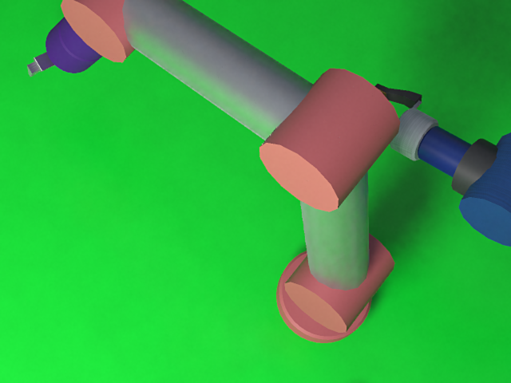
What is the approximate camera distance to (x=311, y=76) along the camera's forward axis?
5.494ft

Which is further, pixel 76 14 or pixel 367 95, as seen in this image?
pixel 76 14

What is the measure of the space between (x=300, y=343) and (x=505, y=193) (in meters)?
0.406

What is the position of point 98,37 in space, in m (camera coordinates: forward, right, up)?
(1.300, -0.194, 0.190)

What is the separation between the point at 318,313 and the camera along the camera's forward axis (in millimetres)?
1430

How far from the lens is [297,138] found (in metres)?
1.072

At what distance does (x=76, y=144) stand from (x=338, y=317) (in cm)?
49.0

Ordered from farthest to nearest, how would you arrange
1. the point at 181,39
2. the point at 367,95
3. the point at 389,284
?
the point at 389,284 → the point at 181,39 → the point at 367,95

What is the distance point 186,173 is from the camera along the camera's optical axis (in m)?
1.595

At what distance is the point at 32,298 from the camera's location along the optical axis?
1.505 metres

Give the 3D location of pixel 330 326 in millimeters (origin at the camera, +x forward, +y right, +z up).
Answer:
(1439, 103, -185)

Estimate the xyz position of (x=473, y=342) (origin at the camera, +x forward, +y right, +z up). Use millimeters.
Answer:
(1569, 324, -225)

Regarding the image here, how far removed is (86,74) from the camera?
5.333ft

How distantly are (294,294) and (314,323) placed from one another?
9.5 cm

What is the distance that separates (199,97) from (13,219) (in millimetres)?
340

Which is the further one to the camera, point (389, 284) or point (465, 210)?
point (389, 284)

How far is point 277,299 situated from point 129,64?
43.5 cm

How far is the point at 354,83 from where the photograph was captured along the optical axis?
3.596 feet

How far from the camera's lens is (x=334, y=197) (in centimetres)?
108.5

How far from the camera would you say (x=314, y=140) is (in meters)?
1.068

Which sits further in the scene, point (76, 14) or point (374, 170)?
point (374, 170)

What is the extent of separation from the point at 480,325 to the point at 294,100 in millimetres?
625

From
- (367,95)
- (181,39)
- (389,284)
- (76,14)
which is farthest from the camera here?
(389,284)
